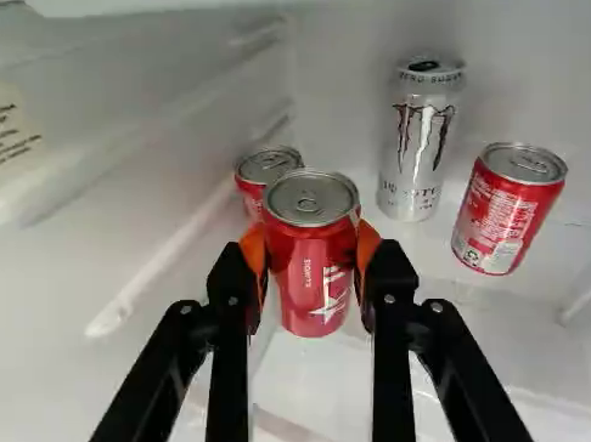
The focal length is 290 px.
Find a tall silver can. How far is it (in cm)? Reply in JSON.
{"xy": [417, 139], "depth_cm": 24.6}
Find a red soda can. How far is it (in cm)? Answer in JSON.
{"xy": [311, 270], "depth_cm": 14.0}
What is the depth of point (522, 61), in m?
0.25
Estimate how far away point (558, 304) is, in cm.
36.5
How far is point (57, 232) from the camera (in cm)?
13.4
